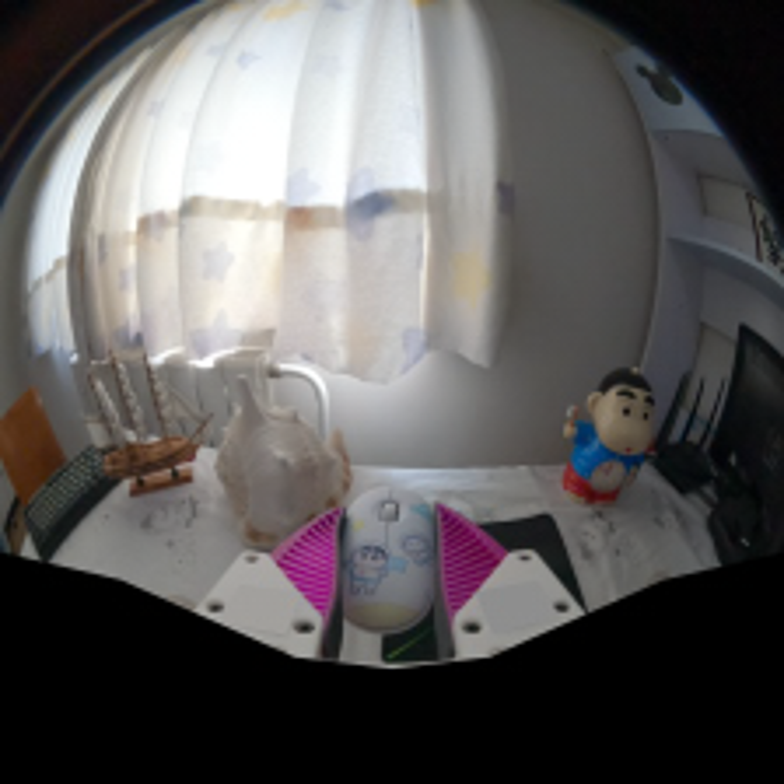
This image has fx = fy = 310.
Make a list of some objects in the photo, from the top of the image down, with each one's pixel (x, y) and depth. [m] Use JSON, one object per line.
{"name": "cartoon boy figurine", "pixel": [607, 456], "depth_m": 0.373}
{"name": "wooden sailing ship model", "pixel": [152, 463], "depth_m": 0.343}
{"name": "large conch shell", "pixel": [274, 474], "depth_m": 0.305}
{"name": "black mouse pad", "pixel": [540, 533], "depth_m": 0.365}

